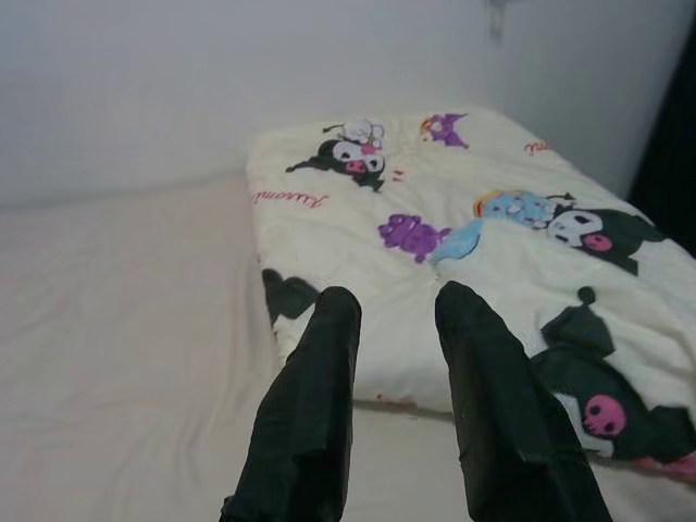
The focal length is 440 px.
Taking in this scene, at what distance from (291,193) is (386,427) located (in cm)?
49.0

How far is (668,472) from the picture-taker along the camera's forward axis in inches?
18.41

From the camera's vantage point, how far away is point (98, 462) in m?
0.518

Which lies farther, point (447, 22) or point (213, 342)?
point (447, 22)

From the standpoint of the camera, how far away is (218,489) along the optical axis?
486 mm

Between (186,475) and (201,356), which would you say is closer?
(186,475)

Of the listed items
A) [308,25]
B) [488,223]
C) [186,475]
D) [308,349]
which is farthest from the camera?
[308,25]

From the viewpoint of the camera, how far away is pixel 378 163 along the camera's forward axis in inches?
37.15

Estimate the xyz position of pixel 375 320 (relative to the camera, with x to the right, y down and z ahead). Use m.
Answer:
(0.028, 0.070, 0.530)

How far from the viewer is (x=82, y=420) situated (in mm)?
562

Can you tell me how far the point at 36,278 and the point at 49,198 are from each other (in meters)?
0.282

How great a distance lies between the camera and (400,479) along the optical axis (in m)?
0.479

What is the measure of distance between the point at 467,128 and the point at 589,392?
70.3cm

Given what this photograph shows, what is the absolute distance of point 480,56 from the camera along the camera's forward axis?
100.4 centimetres

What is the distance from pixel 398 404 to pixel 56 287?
637 mm

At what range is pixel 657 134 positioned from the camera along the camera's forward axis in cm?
119.8

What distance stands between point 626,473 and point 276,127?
2.892ft

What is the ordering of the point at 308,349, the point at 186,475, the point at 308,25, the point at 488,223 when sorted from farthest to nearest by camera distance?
1. the point at 308,25
2. the point at 488,223
3. the point at 186,475
4. the point at 308,349

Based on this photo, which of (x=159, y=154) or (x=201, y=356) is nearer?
(x=201, y=356)

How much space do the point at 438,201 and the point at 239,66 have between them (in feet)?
1.633

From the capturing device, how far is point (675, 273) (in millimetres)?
628

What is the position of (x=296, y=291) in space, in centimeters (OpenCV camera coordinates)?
(-8.0, 4.3, 63.6)

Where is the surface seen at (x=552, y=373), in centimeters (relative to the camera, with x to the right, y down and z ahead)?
(20.2, 11.3, 44.5)
